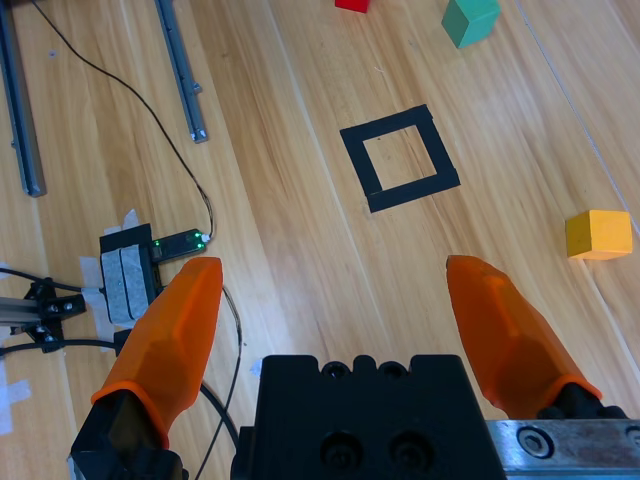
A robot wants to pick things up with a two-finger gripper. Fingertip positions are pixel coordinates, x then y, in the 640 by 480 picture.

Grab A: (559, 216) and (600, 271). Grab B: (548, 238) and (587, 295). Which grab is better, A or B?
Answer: A

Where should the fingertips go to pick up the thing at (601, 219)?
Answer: [[561, 266], [604, 204]]

